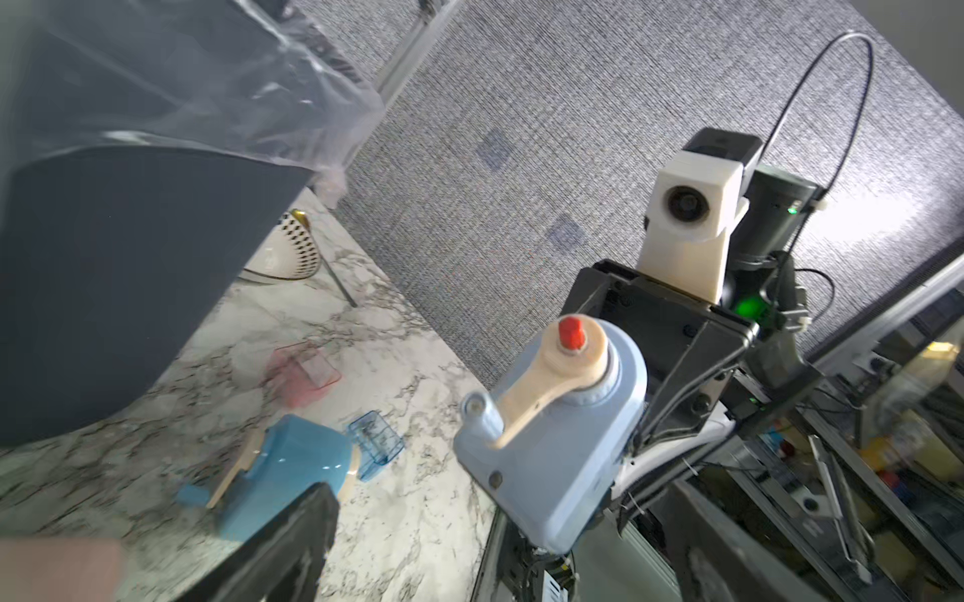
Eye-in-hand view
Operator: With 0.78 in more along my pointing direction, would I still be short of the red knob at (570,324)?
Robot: Yes.
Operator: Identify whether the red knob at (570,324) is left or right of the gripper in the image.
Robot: Horizontally, the red knob at (570,324) is offset from the gripper to the right.
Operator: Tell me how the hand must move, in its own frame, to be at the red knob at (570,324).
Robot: Measured from the fingertips in the end effector's frame, the red knob at (570,324) lies 1.1 in right, 1.1 in up and 1.7 in forward.
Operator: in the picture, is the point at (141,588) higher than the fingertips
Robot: No.
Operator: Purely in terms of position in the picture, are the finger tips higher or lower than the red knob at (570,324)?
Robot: The finger tips are lower in the picture.
